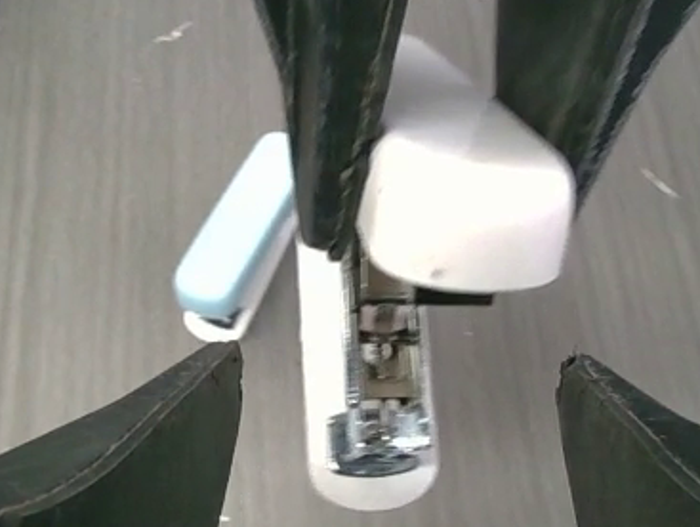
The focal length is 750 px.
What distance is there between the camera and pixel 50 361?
36.6cm

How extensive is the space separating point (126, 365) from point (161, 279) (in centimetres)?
4.6

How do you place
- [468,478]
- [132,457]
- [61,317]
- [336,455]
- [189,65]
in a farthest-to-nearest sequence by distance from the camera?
1. [189,65]
2. [61,317]
3. [468,478]
4. [336,455]
5. [132,457]

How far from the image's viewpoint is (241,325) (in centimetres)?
36.9

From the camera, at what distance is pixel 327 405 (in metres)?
0.16

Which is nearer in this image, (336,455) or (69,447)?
(69,447)

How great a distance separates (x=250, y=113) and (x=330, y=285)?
0.28 m

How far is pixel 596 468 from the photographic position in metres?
0.12

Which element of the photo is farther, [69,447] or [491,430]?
[491,430]

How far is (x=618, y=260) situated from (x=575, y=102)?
0.31 metres

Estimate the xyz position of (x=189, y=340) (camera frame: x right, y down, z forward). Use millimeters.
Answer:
(-78, 38, 372)

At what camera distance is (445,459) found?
0.35 m

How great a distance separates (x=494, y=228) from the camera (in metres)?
0.10

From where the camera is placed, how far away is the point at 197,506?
123 mm

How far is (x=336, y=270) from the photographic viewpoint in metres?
0.16

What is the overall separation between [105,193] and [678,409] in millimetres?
315

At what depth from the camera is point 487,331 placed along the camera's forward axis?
0.38 m

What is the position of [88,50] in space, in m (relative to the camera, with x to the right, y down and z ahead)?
(-0.147, -0.120, 0.435)

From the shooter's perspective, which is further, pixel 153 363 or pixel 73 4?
pixel 73 4

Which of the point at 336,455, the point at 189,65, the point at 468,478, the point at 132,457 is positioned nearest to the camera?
the point at 132,457

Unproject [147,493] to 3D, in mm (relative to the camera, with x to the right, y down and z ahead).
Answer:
(-27, 30, 100)

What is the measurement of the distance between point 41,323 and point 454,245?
0.32 meters
